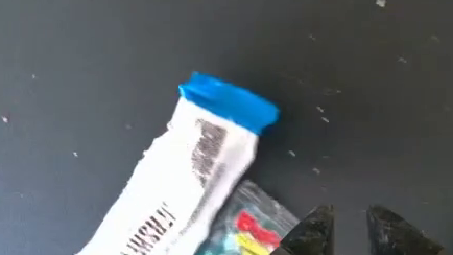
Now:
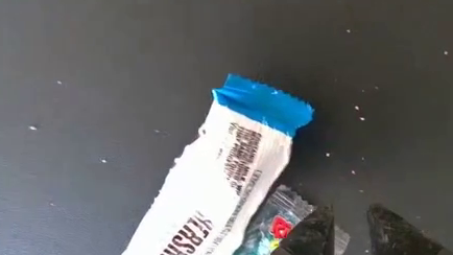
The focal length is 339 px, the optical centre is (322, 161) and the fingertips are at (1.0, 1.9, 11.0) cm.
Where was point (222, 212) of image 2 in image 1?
[188, 205]
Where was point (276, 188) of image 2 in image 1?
[241, 183]
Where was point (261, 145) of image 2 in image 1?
[226, 141]
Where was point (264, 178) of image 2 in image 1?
[229, 172]
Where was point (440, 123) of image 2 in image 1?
[399, 126]
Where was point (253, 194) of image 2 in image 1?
[218, 188]
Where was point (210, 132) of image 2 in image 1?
[177, 126]
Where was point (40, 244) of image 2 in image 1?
[7, 232]
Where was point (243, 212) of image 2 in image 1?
[209, 205]
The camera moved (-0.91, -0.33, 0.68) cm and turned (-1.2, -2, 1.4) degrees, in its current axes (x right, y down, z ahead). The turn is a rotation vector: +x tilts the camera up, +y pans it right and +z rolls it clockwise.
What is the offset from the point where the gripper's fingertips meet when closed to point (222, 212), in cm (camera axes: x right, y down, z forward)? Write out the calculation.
Match in image 1: (188, 205)
Lens distortion: small
With the camera's turn undone = (188, 205) rotated by (1.2, 2, -1.4) degrees = (203, 200)
Shift in x = 203 - 222 = -19 px
Pixels from centre = 203 - 322 = -119 px
Depth = (focal length * move right - pixels from centre * move ahead) / shift = (339 * (-0.91) - (-119) * 0.68) / (-19) = (-308.49 - (-80.92)) / (-19) = -227.57 / (-19) = 12.0 cm
Right of the camera = (x - centre x) * depth / focal length = (222 - 322) * 12.0 / 339 = -3.5 cm
Down from the camera = (y - centre y) * depth / focal length = (212 - 161) * 12.0 / 339 = 1.8 cm
Offset = (right, down, depth) - fingertips = (-3.5, 1.8, 12.0) - (1.0, 1.9, 11.0) = (-4.5, -0.1, 1.0) cm
Would closing now pinch that exact spot? maybe
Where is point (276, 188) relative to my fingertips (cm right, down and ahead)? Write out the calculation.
Match in image 1: (241, 183)
Lens distortion: small
With the camera's turn undone = (241, 183) rotated by (1.2, 2, -1.4) degrees = (254, 178)
Shift in x = 254 - 276 = -22 px
Pixels from centre = 254 - 322 = -68 px
Depth = (focal length * move right - pixels from centre * move ahead) / shift = (339 * (-0.91) - (-68) * 0.68) / (-22) = (-308.49 - (-46.24)) / (-22) = -262.25 / (-22) = 11.9 cm
Right of the camera = (x - centre x) * depth / focal length = (276 - 322) * 11.9 / 339 = -1.6 cm
Down from the camera = (y - centre y) * depth / focal length = (188 - 161) * 11.9 / 339 = 0.9 cm
Offset = (right, down, depth) - fingertips = (-1.6, 0.9, 11.9) - (1.0, 1.9, 11.0) = (-2.6, -1.0, 0.9) cm
Would closing now pinch that exact spot? maybe
